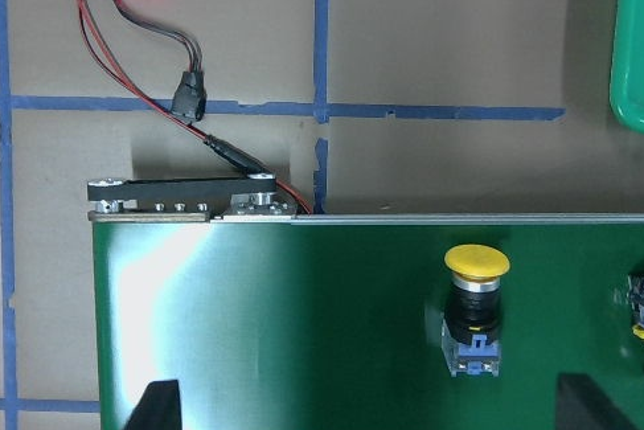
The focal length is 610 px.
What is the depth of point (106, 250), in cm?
40.1
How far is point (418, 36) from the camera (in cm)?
46.2
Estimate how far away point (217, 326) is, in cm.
40.6
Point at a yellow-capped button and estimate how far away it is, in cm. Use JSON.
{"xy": [475, 261], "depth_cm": 39.4}
